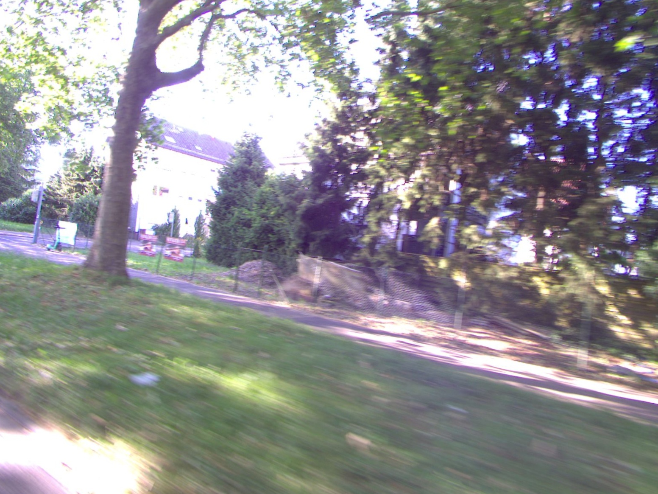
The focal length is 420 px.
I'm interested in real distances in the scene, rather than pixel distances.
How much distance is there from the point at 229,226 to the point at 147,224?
2689 cm

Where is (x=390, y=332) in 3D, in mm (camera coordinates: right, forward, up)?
(1556, 10367, -2076)

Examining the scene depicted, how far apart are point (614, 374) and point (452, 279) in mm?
6075

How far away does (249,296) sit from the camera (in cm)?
1375

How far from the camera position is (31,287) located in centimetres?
766

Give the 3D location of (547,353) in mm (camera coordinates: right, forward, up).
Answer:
(5157, 9517, -2409)

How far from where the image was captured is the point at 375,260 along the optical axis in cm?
1528

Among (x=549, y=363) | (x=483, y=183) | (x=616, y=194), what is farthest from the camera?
(x=483, y=183)

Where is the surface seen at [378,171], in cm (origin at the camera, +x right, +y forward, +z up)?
(199, 1656, 288)

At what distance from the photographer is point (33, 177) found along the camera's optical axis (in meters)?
71.5

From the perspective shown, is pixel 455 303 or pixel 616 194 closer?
pixel 616 194

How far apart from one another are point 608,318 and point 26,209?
59.6 meters

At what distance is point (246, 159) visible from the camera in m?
25.9

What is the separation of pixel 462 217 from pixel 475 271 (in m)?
2.24

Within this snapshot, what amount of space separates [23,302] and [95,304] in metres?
1.02

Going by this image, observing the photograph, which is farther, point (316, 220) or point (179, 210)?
point (179, 210)

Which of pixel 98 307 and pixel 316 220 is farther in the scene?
pixel 316 220

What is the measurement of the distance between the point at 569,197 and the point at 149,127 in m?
14.8

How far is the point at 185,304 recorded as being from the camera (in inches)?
308

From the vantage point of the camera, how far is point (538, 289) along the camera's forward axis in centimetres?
1212

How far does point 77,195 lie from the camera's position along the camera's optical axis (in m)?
42.6

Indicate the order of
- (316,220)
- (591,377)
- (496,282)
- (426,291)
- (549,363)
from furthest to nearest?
(316,220), (426,291), (496,282), (549,363), (591,377)

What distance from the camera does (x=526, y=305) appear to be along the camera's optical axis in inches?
470
